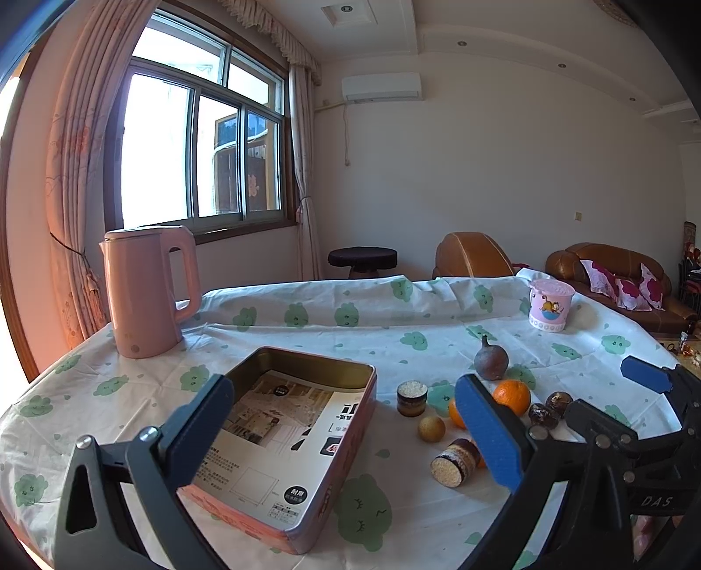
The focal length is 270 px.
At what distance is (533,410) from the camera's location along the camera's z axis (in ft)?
0.686

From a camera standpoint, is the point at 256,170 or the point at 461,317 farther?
the point at 256,170

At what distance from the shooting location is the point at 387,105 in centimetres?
213.2

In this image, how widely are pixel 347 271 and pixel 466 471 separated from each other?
94.06 inches

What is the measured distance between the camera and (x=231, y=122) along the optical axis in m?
1.524

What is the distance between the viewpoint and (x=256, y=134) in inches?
72.95

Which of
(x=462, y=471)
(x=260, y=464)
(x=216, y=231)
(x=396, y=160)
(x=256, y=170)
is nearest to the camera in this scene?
(x=462, y=471)

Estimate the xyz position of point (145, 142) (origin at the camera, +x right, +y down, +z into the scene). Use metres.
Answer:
(-1.002, -0.803, 0.905)

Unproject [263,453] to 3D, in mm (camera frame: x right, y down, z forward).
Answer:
(-74, 143, 214)

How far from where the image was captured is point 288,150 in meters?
2.173

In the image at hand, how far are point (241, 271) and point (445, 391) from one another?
1.679m

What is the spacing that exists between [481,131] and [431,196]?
890 millimetres

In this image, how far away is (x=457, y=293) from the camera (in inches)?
20.12

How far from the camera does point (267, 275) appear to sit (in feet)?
6.711

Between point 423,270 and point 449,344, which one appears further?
point 423,270

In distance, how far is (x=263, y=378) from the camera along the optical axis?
325 millimetres

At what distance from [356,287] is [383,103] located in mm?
2553

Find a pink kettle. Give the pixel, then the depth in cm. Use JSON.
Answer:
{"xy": [146, 290], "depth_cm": 35.7}
